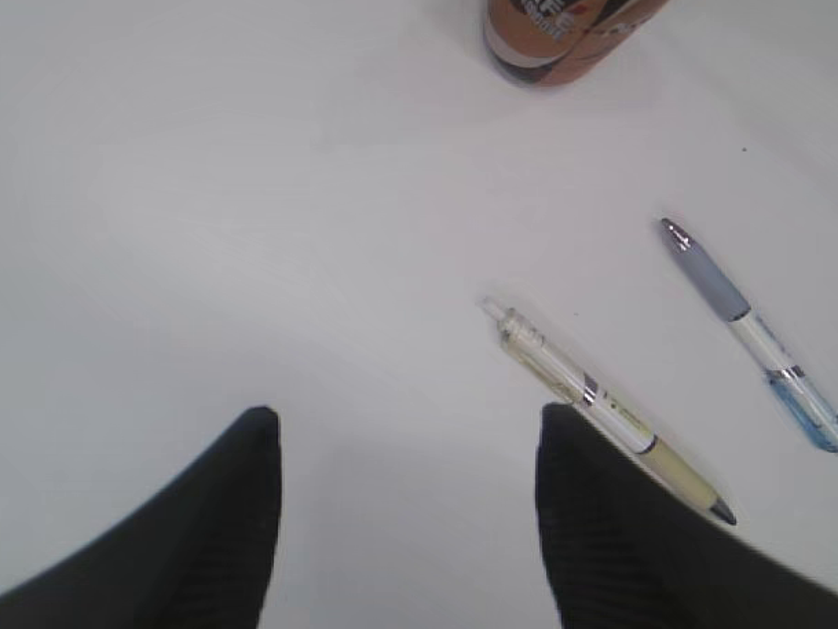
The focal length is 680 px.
Q: Is the coffee bottle at (555, 19) placed to the right of the hand? Write 1 for yes and 0 for no.
A: 1
Q: i want the coffee bottle at (555, 19) where the beige-grip pen at (524, 343) is. how far left/right, up/down and forward/back in camera terms? Measure in cm.
A: 0.3 cm to the left; 12.4 cm down; 4.1 cm forward
Q: When the blue pen at (818, 419) is moved to the coffee bottle at (555, 19), is the motion up or down in the image?
A: up
